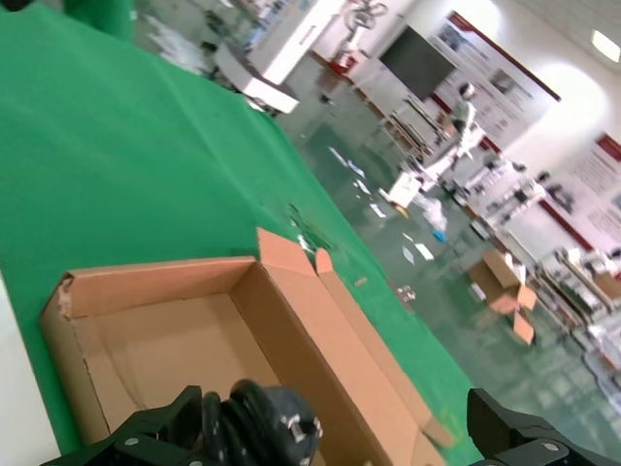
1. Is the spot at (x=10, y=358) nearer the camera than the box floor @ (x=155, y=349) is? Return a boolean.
True
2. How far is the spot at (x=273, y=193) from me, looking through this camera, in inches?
24.3in
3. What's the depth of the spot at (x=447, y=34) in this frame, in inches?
255.0in
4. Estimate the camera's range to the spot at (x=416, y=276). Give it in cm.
312.6cm
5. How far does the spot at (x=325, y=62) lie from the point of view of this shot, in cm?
660.3cm
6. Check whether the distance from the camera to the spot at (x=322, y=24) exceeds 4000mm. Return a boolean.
False
